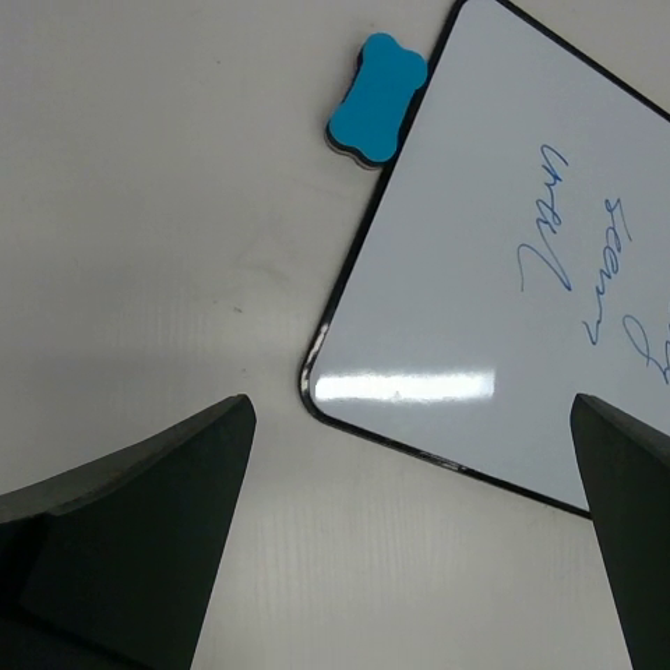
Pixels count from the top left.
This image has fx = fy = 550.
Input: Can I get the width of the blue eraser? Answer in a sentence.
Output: The real-world width of the blue eraser is close to 3.4 centimeters.
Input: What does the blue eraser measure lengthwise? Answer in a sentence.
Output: The longest visible dimension of the blue eraser is 7.1 centimeters.
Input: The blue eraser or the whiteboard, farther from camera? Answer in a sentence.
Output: Between the whiteboard and the blue eraser, the one that lies farther from the camera is the whiteboard.
